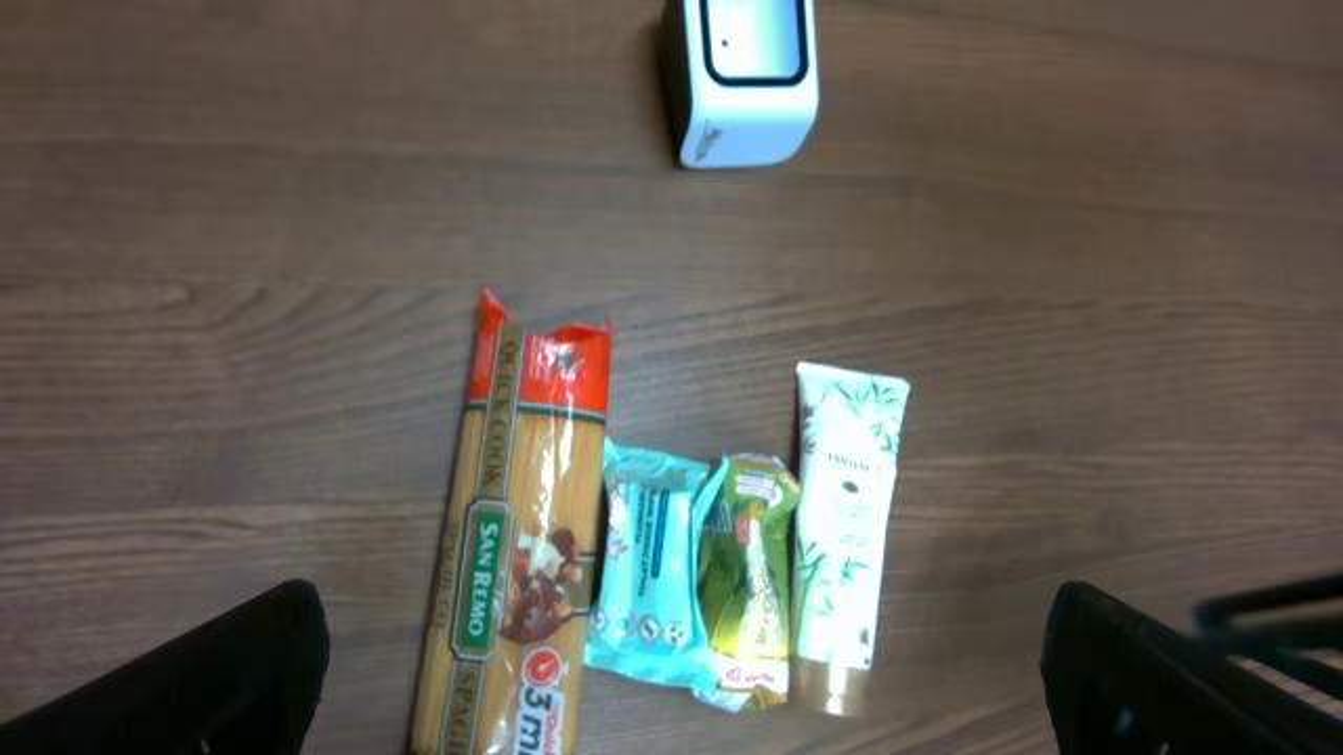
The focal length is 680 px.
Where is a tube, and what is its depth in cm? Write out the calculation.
Position in the image: (850, 401)
Opposite edges: (809, 706), (854, 372)
Size in the image = √((854 − 809)² + (706 − 372)²) = 337 px
Physical size ≈ 20.7 cm
Depth = focal length × physical size ÷ size in the image = 680 × 20.7 ÷ 337 = 41.8 cm
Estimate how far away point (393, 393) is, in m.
0.393
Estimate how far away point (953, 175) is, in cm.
54.0
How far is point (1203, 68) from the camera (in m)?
0.653
